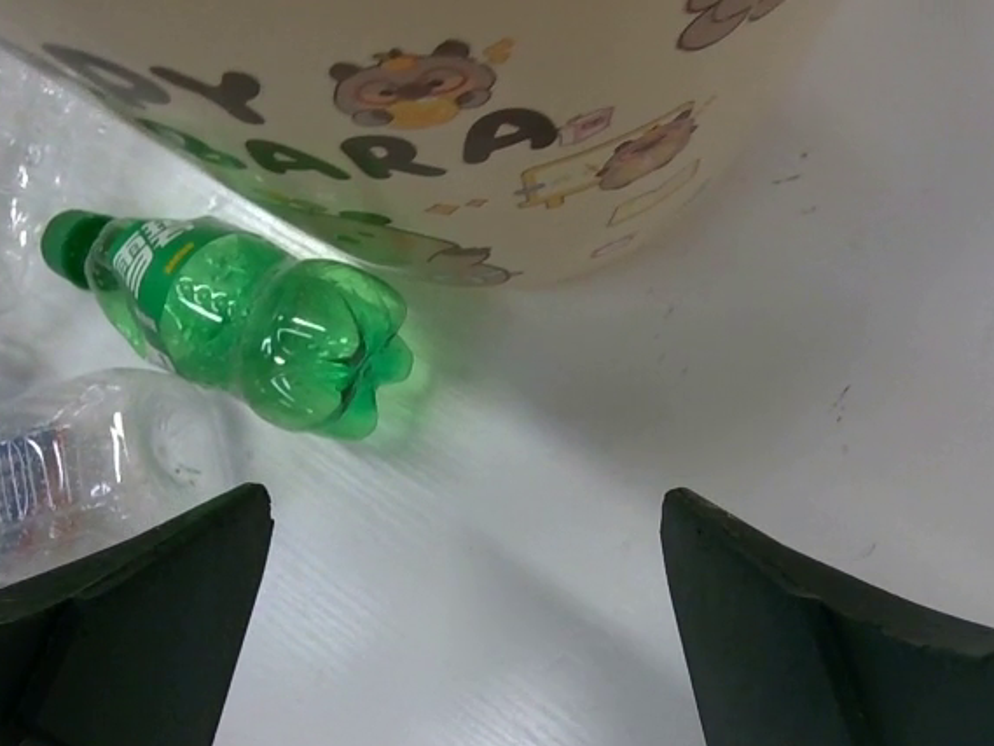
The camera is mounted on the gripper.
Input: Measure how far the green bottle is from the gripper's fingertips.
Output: 10.7 cm from the fingertips.
